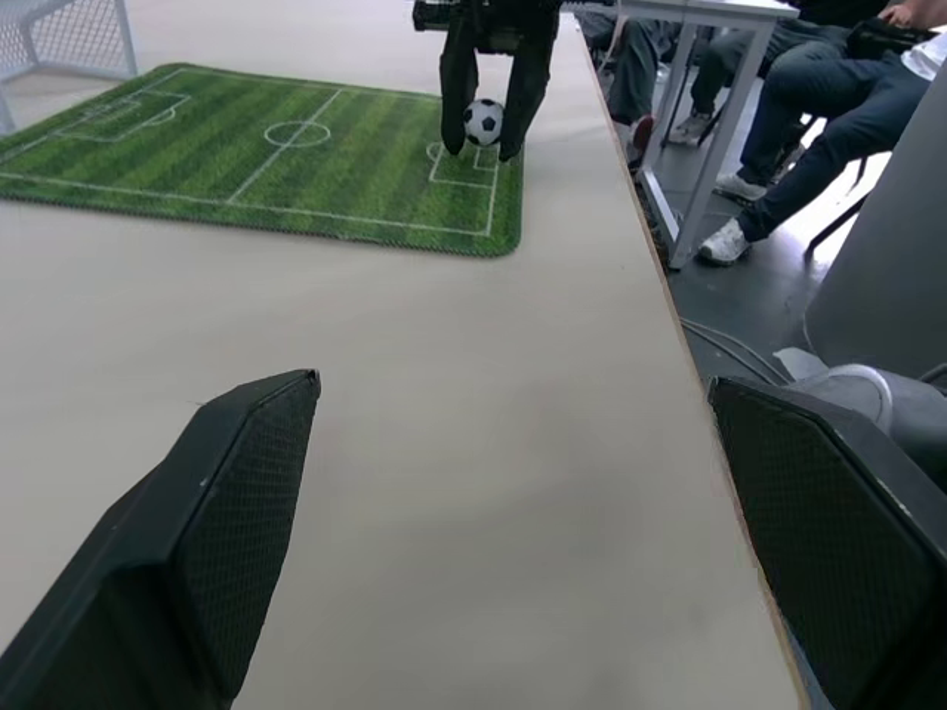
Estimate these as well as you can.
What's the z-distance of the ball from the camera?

281 mm

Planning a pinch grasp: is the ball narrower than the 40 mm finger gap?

yep

